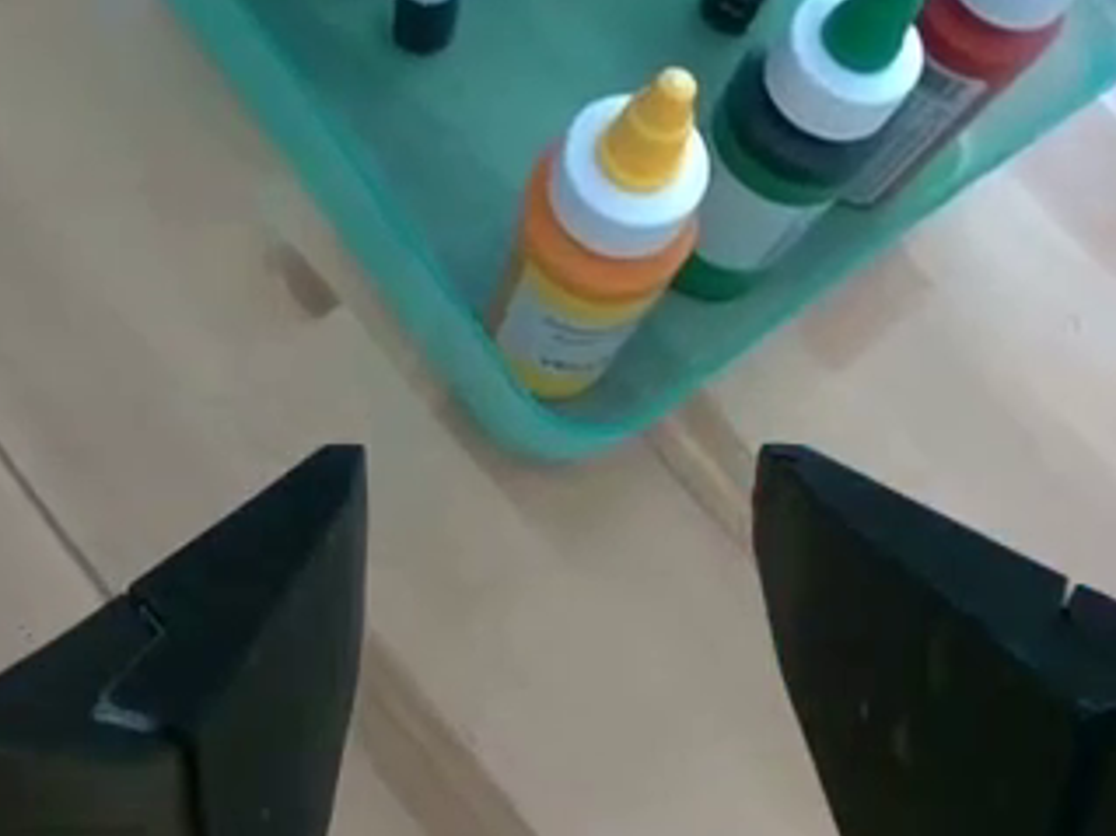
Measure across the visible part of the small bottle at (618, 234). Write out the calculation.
Actual size ~ 3.1 cm
Edges: (521, 208), (686, 253)
Size in the image = sqrt((686 - 521)**2 + (253 - 208)**2) = 171 px
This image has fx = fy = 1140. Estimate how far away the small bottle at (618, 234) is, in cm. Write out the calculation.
Depth = focal length * actual size / size in the image = 1140 * 3.1 / 171 = 20.7 cm
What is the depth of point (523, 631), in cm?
26.4
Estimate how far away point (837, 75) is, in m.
0.208
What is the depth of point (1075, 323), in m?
0.312
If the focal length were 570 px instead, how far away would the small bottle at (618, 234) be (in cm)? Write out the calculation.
Depth = focal length * actual size / size in the image = 570 * 3.1 / 171 = 10.3 cm
